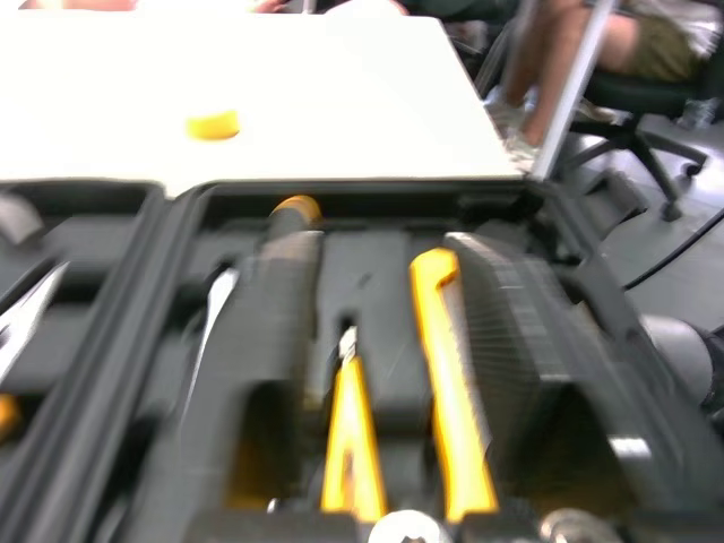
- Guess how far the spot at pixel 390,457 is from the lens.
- About 15.1 cm
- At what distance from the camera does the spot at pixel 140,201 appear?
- About 22.2 cm
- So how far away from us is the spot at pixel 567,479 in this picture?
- About 6.3 cm
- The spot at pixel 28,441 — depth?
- About 13.5 cm
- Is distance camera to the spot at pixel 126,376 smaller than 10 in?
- Yes
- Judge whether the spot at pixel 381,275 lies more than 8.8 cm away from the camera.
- Yes
